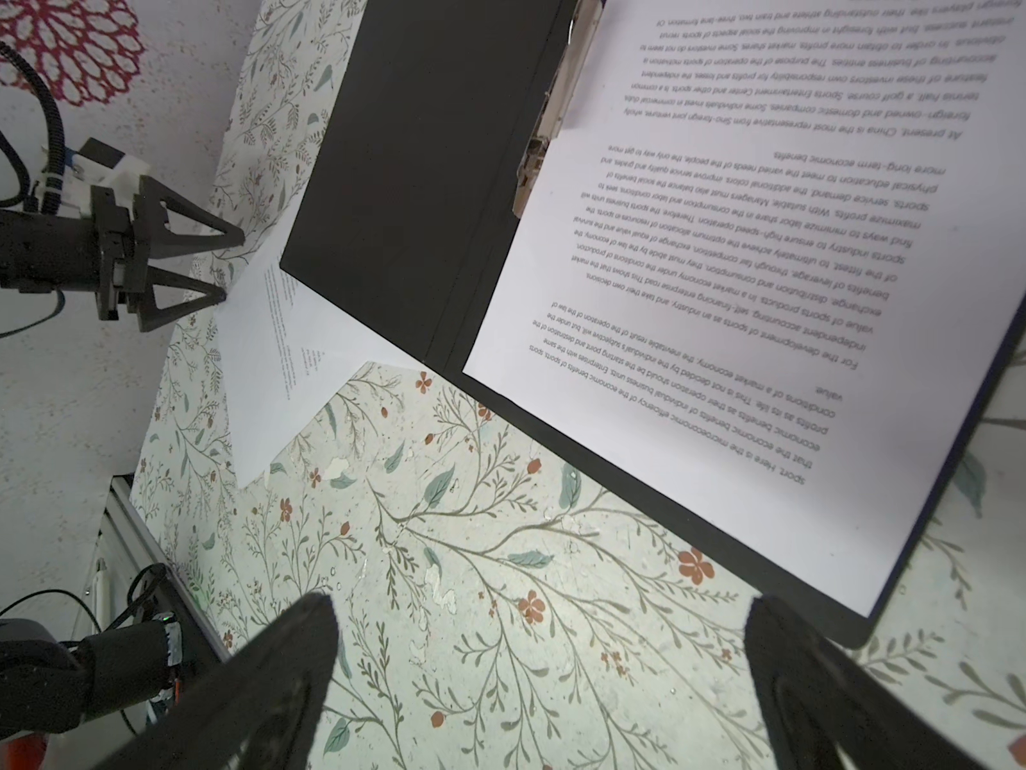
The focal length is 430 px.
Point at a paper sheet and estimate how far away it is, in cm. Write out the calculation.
Location: (814, 169)
Opposite edges: (574, 98), (1015, 310)
Apparent span = √((1015 − 574)² + (310 − 98)²) = 489 px
Physical span ≈ 21.7 cm
Distance from the camera = focal length × physical span ÷ apparent span = 430 × 21.7 ÷ 489 = 19.1 cm
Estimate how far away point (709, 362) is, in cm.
18.8
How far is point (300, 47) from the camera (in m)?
0.464
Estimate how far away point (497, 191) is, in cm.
27.2
